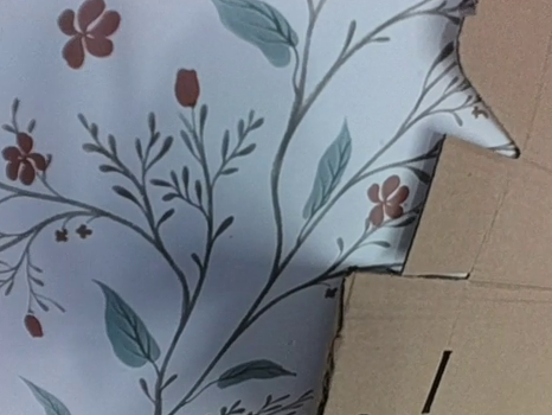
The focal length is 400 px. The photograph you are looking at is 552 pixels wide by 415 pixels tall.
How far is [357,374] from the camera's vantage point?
128 millimetres

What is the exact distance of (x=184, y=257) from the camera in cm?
11.0

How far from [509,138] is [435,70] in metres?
0.04

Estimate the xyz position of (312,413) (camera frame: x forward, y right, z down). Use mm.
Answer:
(141, 13, 79)

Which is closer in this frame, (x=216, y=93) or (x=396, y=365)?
(x=216, y=93)

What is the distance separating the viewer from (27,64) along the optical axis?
3.31 inches

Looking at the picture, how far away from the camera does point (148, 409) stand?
0.404 ft

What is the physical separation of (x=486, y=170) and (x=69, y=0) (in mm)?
134

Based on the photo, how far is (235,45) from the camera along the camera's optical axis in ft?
0.31

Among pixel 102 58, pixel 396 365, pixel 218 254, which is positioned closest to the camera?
pixel 102 58

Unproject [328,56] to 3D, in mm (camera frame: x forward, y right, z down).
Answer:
(102, 14, -40)

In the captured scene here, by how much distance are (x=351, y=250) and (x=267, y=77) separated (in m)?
0.06

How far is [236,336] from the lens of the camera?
122mm

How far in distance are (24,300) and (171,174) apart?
0.06m

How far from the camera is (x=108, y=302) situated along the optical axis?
0.11 metres

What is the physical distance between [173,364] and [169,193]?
5.6 cm

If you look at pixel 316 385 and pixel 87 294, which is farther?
pixel 316 385

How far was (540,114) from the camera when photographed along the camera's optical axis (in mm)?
123

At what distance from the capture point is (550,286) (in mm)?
151

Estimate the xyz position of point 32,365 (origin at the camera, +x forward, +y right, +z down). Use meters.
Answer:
(0.108, -0.080, 0.050)

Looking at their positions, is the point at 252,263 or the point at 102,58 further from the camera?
the point at 252,263

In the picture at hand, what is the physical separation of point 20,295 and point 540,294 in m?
0.20

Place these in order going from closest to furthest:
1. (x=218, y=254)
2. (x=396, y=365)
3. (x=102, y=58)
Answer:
1. (x=102, y=58)
2. (x=218, y=254)
3. (x=396, y=365)
